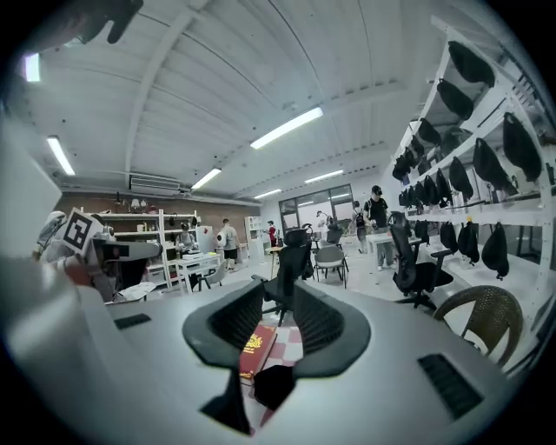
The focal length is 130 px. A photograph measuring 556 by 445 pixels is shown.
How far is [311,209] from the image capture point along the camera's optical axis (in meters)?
4.726

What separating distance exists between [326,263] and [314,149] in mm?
2578

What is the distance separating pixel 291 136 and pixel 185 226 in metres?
2.954

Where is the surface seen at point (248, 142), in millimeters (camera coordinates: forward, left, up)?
(2381, 579, 1470)

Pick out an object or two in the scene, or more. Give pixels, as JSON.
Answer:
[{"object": "bag", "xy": [270, 387]}, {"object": "book", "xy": [255, 346]}]

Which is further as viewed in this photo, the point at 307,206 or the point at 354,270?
the point at 307,206

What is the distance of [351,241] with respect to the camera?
464.0 centimetres

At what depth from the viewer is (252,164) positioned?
10.812 feet

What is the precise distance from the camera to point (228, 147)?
7.881 feet

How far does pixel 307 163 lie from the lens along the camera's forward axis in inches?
143.16

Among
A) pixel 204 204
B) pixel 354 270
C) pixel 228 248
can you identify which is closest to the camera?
pixel 354 270

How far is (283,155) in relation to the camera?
9.996 ft

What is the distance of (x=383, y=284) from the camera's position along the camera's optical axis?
1634mm

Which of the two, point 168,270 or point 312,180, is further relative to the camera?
point 312,180

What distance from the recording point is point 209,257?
2.321 metres

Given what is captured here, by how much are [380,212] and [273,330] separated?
2.796 metres

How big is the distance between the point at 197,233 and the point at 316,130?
4092 millimetres

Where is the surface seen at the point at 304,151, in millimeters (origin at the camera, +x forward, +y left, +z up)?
(2981, -675, 1592)
